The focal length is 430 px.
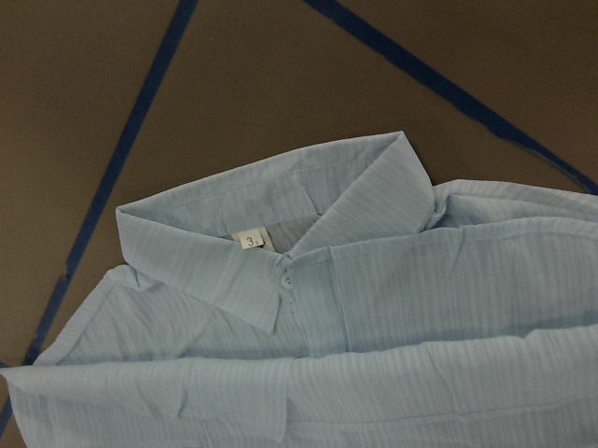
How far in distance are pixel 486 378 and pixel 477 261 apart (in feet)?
0.259

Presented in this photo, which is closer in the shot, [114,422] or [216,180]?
[216,180]

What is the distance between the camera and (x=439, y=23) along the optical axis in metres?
0.231

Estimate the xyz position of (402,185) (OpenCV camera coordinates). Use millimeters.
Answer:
(61, -22, 259)

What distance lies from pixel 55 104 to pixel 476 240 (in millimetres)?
287

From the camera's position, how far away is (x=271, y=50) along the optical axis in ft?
0.834

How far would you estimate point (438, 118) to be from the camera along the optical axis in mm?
245

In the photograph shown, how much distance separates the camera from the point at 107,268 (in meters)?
0.322

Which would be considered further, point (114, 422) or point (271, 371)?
point (114, 422)

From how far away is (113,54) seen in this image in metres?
0.274

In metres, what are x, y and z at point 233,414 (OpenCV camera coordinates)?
(-0.053, 0.151, 0.339)

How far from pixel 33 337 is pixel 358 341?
0.273 metres

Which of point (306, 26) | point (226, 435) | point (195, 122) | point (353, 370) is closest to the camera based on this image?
point (306, 26)

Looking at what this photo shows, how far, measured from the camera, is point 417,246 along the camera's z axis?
269 mm

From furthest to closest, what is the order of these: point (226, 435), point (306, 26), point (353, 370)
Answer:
point (226, 435), point (353, 370), point (306, 26)

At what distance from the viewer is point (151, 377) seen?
0.342 meters

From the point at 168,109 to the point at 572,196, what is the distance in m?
0.246

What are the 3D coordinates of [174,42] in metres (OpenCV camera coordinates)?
(-0.077, -0.110, 0.264)

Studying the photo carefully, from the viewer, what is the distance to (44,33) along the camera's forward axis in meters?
0.278

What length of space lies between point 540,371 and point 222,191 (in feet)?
0.759

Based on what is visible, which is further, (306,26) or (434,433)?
(434,433)

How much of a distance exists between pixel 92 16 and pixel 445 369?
31.8 cm

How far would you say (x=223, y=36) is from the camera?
25.8cm
